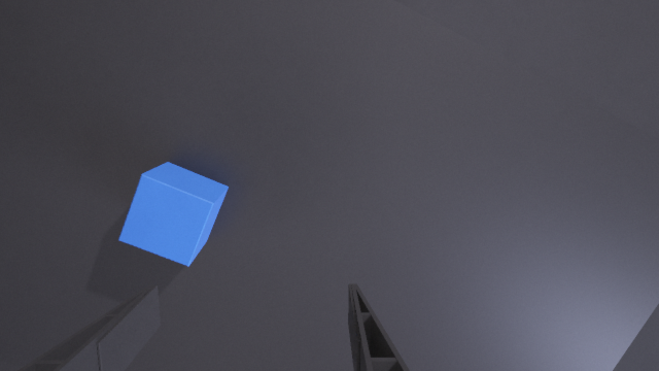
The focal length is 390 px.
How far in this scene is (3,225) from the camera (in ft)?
0.794

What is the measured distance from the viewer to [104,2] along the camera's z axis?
0.217 meters

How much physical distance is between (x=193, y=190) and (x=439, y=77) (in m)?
0.157

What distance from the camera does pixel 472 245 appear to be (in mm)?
261

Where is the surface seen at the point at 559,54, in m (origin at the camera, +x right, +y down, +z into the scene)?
(0.139, -0.079, 0.236)

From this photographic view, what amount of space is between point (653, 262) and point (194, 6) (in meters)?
0.342

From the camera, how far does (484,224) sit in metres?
0.258

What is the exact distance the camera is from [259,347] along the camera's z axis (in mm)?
270

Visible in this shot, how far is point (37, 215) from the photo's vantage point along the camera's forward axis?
242 millimetres

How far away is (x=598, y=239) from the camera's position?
0.867ft

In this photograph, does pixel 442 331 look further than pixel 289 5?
Yes

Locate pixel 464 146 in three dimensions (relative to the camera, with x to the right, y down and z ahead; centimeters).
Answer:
(8.5, -2.4, 24.5)

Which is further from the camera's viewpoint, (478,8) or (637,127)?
(637,127)

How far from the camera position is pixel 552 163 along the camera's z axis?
0.250 meters

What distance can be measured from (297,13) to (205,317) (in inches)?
7.98

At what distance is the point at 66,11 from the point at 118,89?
0.048m
